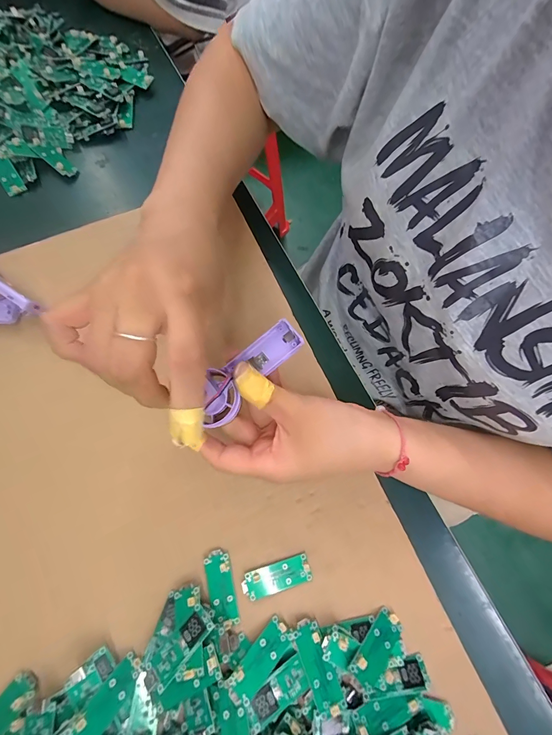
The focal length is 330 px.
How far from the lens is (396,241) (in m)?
0.236

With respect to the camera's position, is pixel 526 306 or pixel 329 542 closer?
pixel 526 306

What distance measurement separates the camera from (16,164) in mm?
345

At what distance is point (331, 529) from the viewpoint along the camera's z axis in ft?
0.846

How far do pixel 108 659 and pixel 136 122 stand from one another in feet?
1.683

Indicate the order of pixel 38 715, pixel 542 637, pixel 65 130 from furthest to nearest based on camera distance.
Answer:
pixel 542 637 > pixel 65 130 > pixel 38 715

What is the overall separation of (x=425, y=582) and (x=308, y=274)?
0.341 meters

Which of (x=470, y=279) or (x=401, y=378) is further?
(x=401, y=378)

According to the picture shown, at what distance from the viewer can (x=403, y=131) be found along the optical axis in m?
0.212

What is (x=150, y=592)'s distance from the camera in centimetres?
24.5

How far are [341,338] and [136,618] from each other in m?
0.305

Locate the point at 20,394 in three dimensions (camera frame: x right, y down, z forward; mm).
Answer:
(-228, 24, 290)

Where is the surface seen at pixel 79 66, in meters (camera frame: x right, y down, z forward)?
(-0.229, -0.352, 0.380)

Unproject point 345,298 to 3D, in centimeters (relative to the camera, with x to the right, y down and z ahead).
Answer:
(7.1, -7.1, 33.4)

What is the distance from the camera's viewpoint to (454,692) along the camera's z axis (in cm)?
22.9

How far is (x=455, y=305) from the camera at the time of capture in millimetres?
206

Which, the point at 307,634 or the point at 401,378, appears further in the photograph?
the point at 401,378

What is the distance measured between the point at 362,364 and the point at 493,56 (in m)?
0.242

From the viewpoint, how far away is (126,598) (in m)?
0.245

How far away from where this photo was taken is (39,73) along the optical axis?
363 mm

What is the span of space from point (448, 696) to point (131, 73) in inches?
26.34

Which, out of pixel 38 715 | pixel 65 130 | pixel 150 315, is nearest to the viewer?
pixel 150 315

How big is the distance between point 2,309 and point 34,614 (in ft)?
0.821
